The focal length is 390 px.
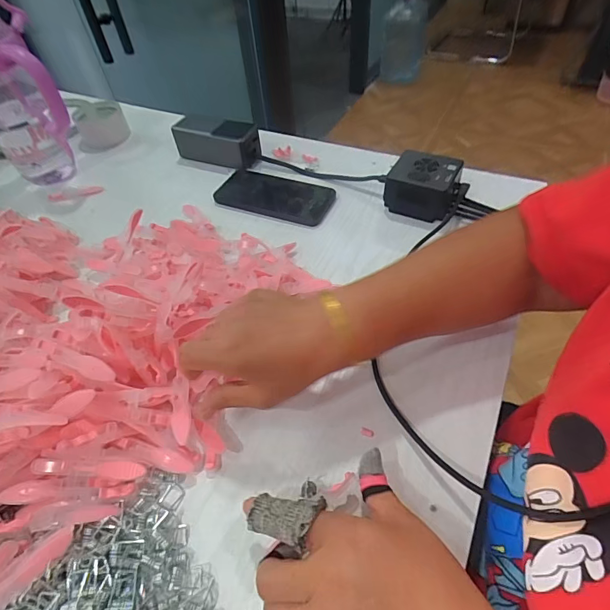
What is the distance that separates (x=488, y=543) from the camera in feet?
0.929

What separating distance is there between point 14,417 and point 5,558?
88 mm

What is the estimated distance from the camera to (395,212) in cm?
50.5

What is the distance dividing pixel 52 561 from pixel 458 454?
0.941 feet

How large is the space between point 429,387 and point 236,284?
20.8 cm

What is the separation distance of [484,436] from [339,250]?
254 millimetres

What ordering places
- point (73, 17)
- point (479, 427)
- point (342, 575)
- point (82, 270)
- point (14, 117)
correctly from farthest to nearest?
point (73, 17) > point (14, 117) > point (82, 270) > point (479, 427) > point (342, 575)

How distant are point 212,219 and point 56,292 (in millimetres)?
204

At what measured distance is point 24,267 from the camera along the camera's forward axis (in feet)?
1.438

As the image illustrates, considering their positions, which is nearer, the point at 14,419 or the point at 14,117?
the point at 14,419

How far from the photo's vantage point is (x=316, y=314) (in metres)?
0.284

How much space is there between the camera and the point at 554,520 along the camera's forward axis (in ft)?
0.742

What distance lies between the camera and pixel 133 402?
0.307 m

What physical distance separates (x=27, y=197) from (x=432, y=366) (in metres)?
0.653

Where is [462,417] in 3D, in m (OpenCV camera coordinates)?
(0.131, 0.094, 0.327)

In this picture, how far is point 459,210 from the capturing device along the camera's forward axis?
48.4 centimetres

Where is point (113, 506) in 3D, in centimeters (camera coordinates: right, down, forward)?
(-14.1, 14.8, 29.0)

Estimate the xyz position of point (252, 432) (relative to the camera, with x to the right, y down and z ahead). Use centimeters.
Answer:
(-4.4, 10.7, 33.0)

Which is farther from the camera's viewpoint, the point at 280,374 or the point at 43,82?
the point at 43,82

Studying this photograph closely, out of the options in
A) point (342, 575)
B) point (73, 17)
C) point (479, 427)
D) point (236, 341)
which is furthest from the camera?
point (73, 17)

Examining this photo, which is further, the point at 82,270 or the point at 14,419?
the point at 82,270

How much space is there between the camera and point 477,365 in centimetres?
35.8

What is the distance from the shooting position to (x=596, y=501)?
0.210m
